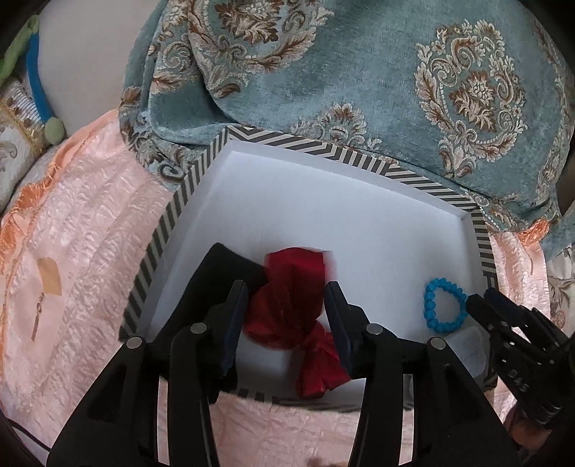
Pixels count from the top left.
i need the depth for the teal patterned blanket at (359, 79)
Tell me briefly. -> 196 millimetres from the camera.
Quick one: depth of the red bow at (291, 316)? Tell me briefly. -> The depth is 132 millimetres.
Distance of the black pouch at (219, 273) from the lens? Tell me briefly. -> The black pouch at (219, 273) sits about 135 millimetres away.
